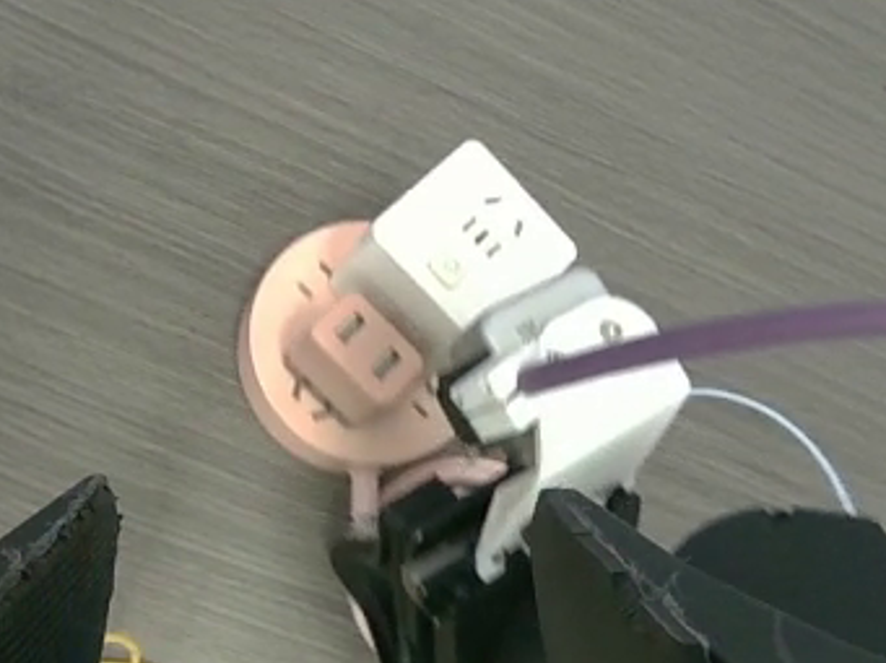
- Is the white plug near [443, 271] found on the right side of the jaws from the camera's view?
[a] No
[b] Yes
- b
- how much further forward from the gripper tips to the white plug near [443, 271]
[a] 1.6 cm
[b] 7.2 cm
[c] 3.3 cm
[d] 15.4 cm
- d
